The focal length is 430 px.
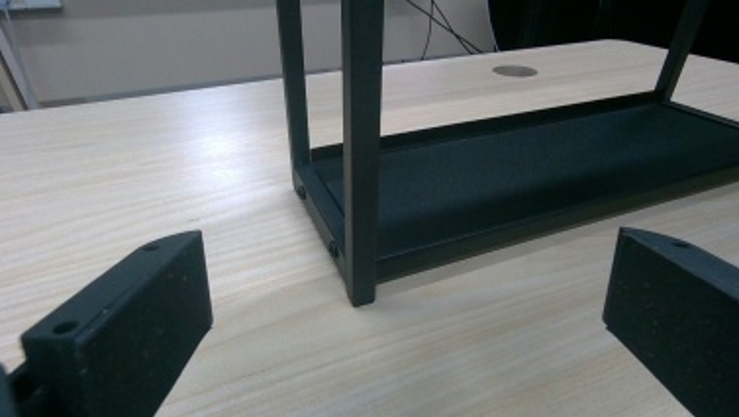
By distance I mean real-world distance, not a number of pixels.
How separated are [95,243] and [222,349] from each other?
85mm

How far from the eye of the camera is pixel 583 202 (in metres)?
0.166

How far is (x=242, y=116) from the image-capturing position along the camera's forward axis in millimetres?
287

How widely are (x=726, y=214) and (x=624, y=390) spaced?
0.113 m

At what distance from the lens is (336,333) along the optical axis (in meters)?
0.124

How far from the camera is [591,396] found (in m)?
0.105

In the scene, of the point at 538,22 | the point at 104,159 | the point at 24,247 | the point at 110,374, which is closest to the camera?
the point at 110,374

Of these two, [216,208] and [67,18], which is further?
[67,18]

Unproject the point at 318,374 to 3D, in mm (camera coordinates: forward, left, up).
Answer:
(112, 13, -44)

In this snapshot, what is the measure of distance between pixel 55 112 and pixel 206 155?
15.2 cm

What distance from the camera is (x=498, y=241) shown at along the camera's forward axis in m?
0.154

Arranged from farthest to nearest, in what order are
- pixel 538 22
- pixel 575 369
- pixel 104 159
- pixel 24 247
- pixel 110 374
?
pixel 538 22 → pixel 104 159 → pixel 24 247 → pixel 575 369 → pixel 110 374

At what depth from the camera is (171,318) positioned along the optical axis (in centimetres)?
6.4

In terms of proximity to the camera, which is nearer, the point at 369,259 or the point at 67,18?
the point at 369,259

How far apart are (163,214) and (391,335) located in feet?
0.386

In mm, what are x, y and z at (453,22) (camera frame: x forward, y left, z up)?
(1461, -290, 639)

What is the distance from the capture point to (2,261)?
0.518 feet

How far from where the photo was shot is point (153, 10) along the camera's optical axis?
1.154 m

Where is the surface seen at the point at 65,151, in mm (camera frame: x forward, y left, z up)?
(243, 173, 32)

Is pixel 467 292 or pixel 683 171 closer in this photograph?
pixel 467 292

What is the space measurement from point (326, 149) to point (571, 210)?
0.345ft

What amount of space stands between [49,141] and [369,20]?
9.75 inches

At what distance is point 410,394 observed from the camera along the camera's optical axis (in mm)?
107
